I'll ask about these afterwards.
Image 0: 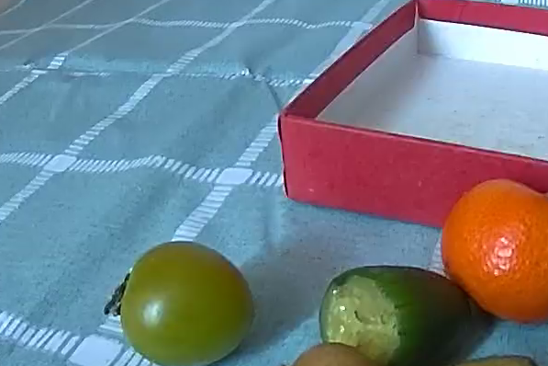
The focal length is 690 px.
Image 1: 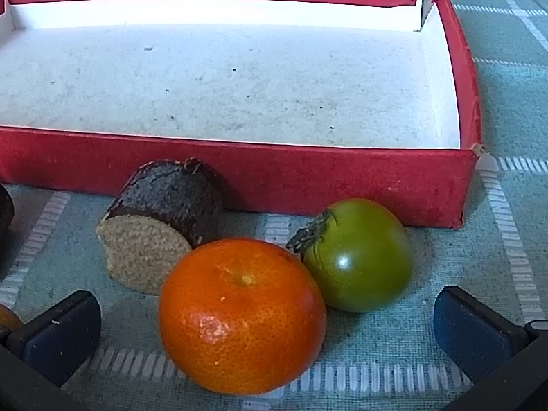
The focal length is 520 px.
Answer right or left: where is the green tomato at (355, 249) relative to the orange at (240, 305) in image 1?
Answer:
right
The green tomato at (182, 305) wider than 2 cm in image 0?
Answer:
yes
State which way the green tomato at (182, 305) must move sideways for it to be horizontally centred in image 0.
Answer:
right
